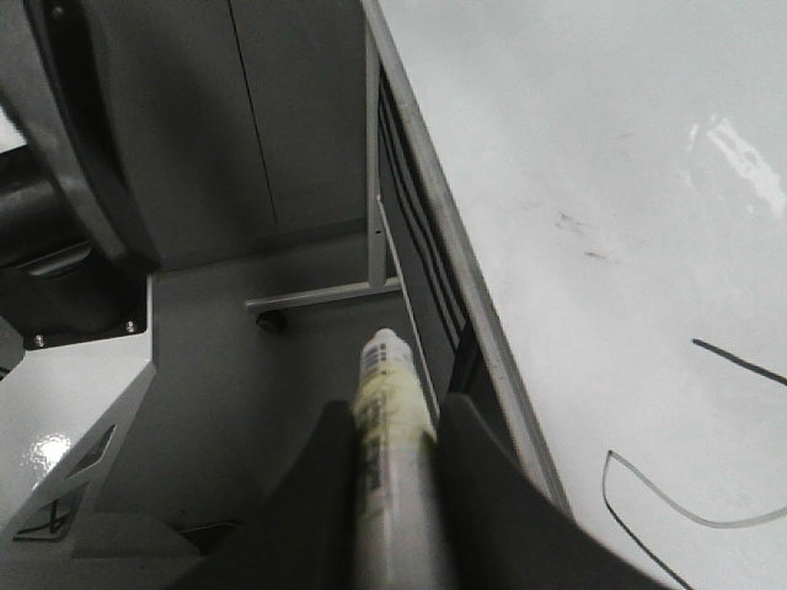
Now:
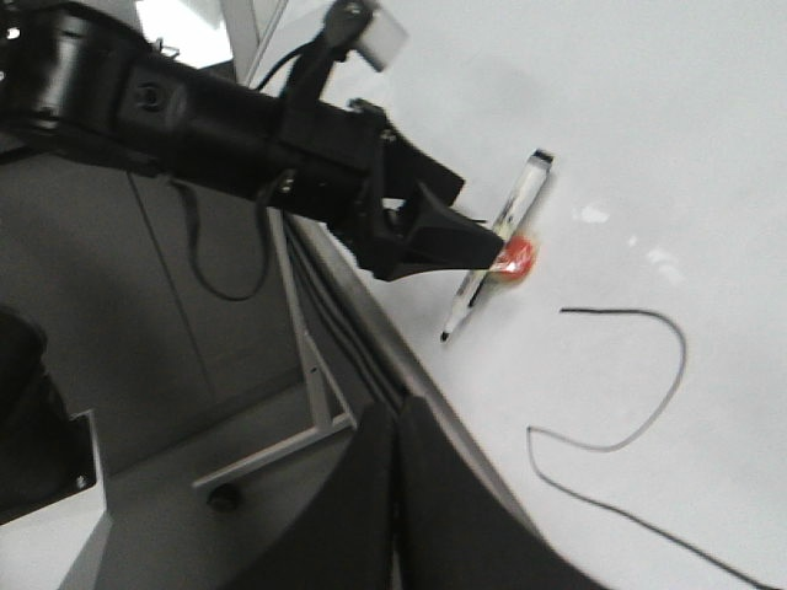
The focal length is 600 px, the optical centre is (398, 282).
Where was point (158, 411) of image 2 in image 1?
[223, 226]
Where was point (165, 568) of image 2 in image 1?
[209, 369]
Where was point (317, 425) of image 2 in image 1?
[370, 282]
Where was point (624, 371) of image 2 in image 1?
[753, 446]
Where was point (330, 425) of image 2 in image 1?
[382, 284]
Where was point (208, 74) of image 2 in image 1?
moved
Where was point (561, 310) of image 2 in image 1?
[693, 340]
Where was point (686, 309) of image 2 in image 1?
out of view
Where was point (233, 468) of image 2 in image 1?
[284, 297]
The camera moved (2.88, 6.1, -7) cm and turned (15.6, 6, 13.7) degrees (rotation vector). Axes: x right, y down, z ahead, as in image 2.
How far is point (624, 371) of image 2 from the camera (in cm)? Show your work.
Same point in image 1: (753, 446)
Lens distortion: small
With the camera's turn undone = (753, 446) rotated by (-15.6, -6, -13.7) degrees = (751, 532)
Shift in y = 532 − 371 = 161 px
Pixels from centre = 532 − 282 = 250 px
Depth = (focal length × move down − pixels from centre × move ahead) ÷ shift = (600 × 6.1 − 250 × (-7)) ÷ 161 = (3660 − (-1750)) ÷ 161 = 5410 ÷ 161 = 33.6 cm
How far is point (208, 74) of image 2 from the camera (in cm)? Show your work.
Same point in image 1: it moved, so can't triangulate
Depth ≈ 28.9 cm
